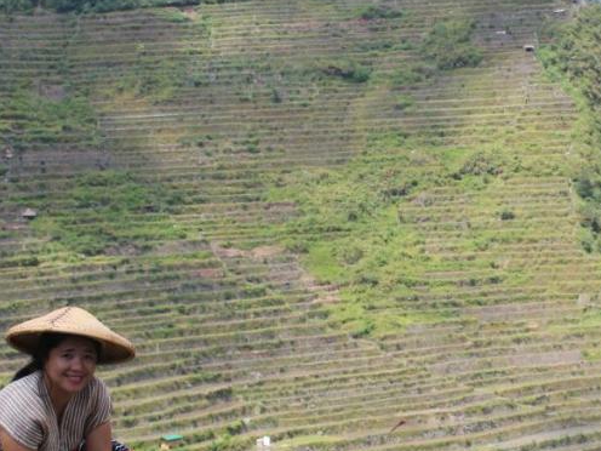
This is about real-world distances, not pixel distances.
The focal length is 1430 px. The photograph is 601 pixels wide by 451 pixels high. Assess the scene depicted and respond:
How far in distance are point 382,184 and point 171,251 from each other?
6.09 meters

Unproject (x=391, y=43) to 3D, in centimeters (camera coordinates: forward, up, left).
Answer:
(3919, 491, -248)

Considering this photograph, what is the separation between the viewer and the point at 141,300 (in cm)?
2720

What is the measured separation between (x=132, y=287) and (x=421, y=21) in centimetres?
1552

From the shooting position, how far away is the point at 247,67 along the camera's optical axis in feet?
126

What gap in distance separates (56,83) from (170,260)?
9.15 m

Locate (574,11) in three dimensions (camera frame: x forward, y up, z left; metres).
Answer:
(39.81, 5.96, -7.61)

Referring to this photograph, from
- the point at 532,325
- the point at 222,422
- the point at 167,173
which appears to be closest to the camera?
the point at 222,422

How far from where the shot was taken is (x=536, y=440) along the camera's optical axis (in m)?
23.1

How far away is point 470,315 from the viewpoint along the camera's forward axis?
28171 millimetres

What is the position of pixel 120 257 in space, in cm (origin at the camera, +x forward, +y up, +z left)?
(2905, -65, 352)

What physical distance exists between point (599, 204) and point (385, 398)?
10.4 m

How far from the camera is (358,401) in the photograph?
2444 cm

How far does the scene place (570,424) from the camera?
23.7 m

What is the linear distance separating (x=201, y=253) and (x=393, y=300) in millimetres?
4147

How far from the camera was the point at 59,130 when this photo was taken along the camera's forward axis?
3399 centimetres

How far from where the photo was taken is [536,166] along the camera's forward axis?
111 ft

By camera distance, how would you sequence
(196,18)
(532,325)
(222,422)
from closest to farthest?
(222,422), (532,325), (196,18)

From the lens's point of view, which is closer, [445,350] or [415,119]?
[445,350]

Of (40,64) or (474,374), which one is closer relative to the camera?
(474,374)

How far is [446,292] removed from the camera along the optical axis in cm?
2896

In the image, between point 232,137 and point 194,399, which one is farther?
point 232,137

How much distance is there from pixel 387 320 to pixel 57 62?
45.8 ft
